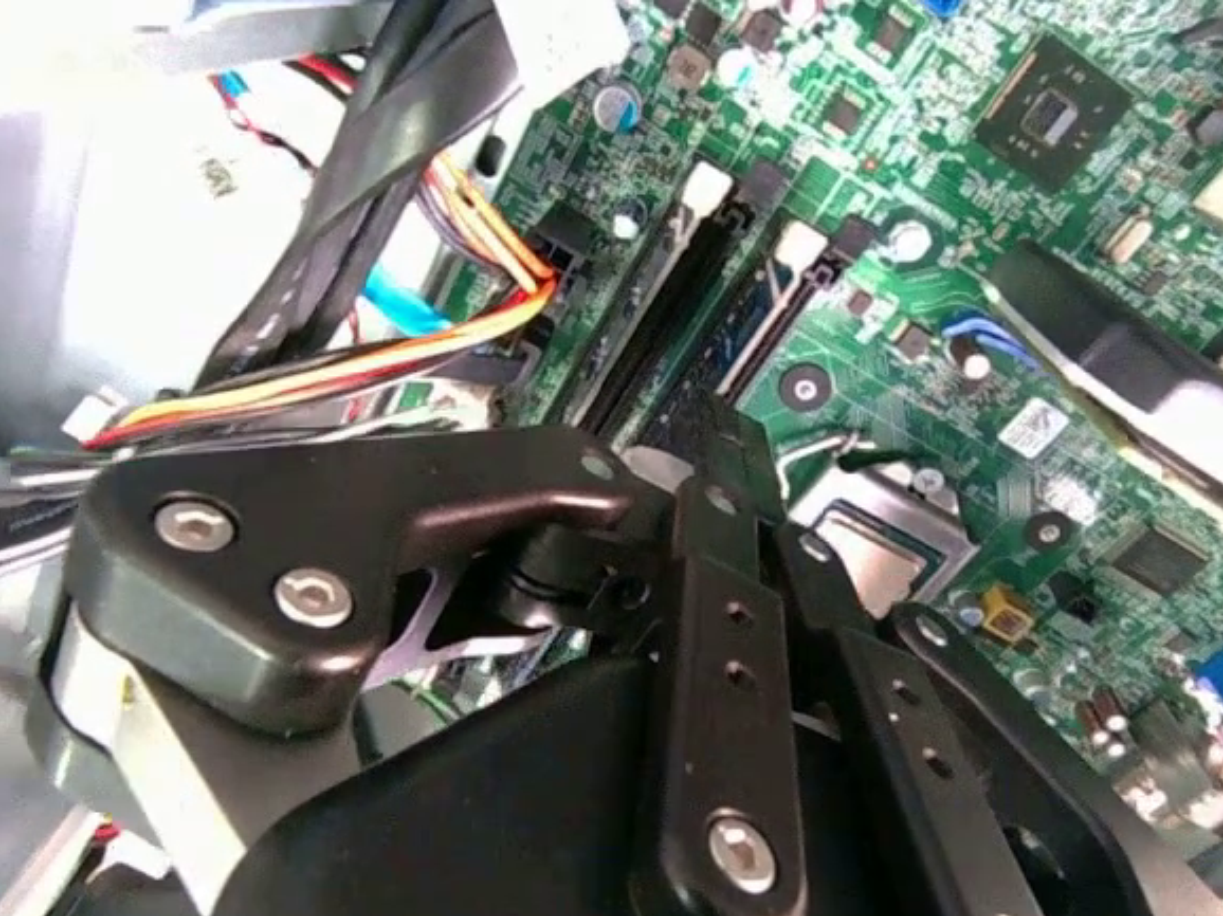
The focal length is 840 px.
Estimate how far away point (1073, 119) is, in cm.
16.0
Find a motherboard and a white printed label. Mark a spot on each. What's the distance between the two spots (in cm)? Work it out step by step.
Motherboard: at (957, 237), depth ~ 17.3 cm
White printed label: at (1042, 422), depth ~ 19.4 cm
Difference in the image plane ~ 4.5 cm
Depth difference = 19.4 - 17.3 = 2.1 cm
Straight-line distance = sqrt(difference in the image plane**2 + depth difference**2) = sqrt(4.5**2 + 2.1**2) = 5.0 cm
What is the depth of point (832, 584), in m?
0.124
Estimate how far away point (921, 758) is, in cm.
8.6
